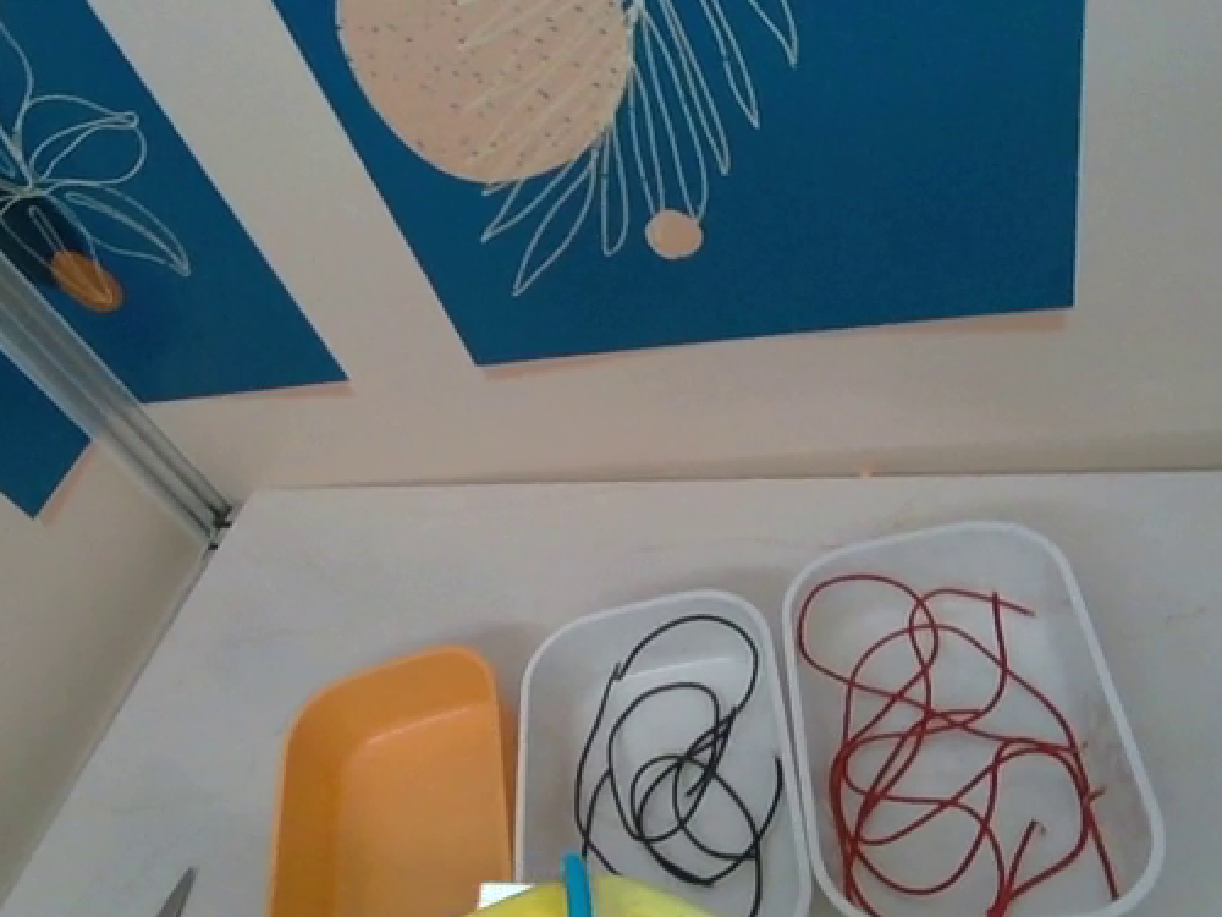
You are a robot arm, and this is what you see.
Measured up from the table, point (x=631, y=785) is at 0.0 centimetres.
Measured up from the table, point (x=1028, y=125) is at 24.8 centimetres.
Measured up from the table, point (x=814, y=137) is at 26.2 centimetres.
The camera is 54.5 centimetres above the table.
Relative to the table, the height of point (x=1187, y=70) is 26.1 centimetres.
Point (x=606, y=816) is 0.0 centimetres above the table.
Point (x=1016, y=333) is 11.3 centimetres above the table.
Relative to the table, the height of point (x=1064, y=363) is 8.5 centimetres.
